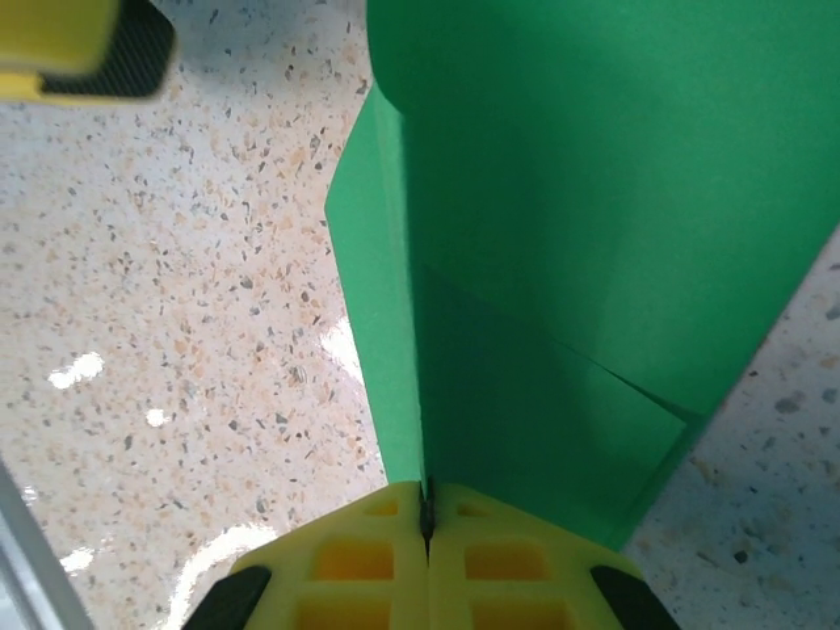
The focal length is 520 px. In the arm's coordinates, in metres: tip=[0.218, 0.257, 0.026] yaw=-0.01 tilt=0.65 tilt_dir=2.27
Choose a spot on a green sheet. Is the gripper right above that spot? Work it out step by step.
Green sheet: at (601, 176)
Spot straight below the gripper: (467, 483)
Offset right in the image ~ 0.029 m
Offset up in the image ~ 0.061 m
Image right, in the arm's axes = (cos(yaw), sin(yaw)) = (cos(-0.01), sin(-0.01)) = (1.000, -0.010)
Image up, in the arm's axes = (-sin(yaw), cos(yaw)) = (0.010, 1.000)
Move = offset right * image right + offset up * image up = 0.029 * (1.000, -0.010) + 0.061 * (0.010, 1.000) = (0.030, 0.061) m
Target = tip + move = (0.218, 0.257) + (0.030, 0.061) = (0.248, 0.318) m
Distance to move = sqrt(0.030**2 + 0.061**2) = 0.068 m
Lined up (within 0.02 m)? 0.068 >= 0.02, so no
